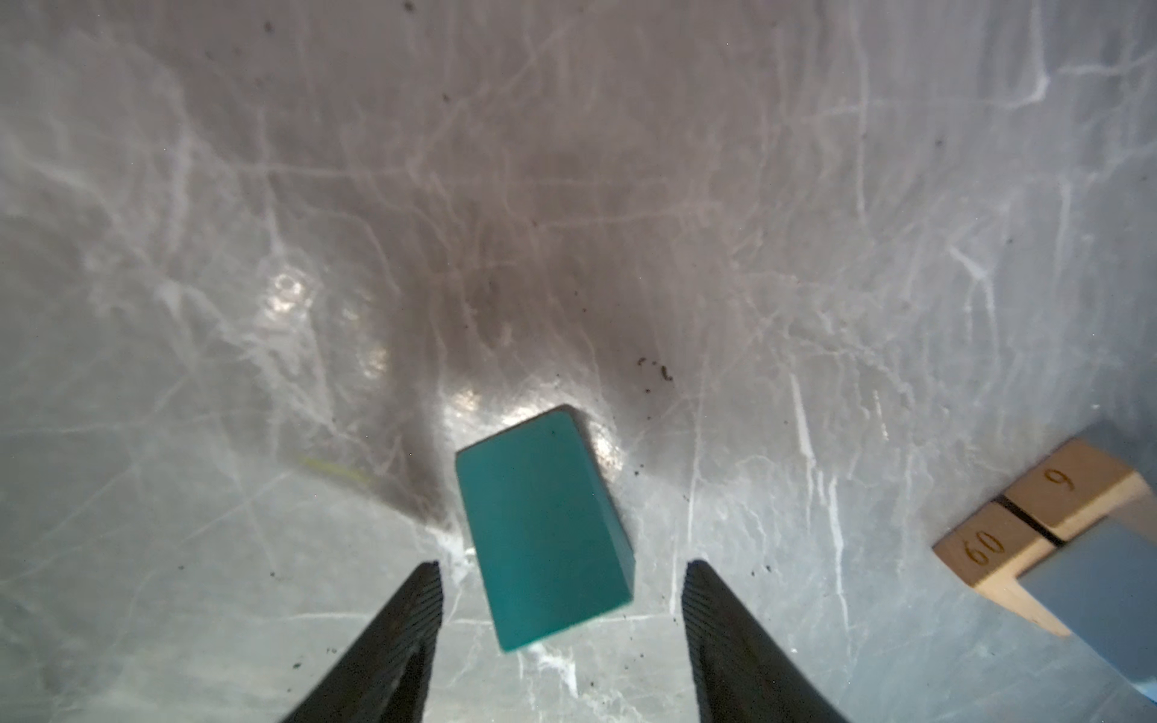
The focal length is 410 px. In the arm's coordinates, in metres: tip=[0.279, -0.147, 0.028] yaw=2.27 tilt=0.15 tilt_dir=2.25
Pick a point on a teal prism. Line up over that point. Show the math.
Teal prism: at (540, 525)
Spot straight below the gripper: (550, 522)
Offset right in the image ≈ -0.005 m
Offset up in the image ≈ 0.021 m
Image right, in the arm's axes = (cos(yaw), sin(yaw)) = (cos(2.27), sin(2.27)) = (-0.644, 0.765)
Image up, in the arm's axes = (-sin(yaw), cos(yaw)) = (-0.765, -0.644)
Move = offset right × image right + offset up × image up = -0.005 × (-0.644, 0.765) + 0.021 × (-0.765, -0.644) = (-0.013, -0.017) m
New position = tip + move = (0.279, -0.147) + (-0.013, -0.017) = (0.266, -0.164) m
Length of the move = √((-0.013)² + (-0.017)²) = 0.021 m
Lined up before the move (within 0.02 m)? 0.021 ≥ 0.02, so no
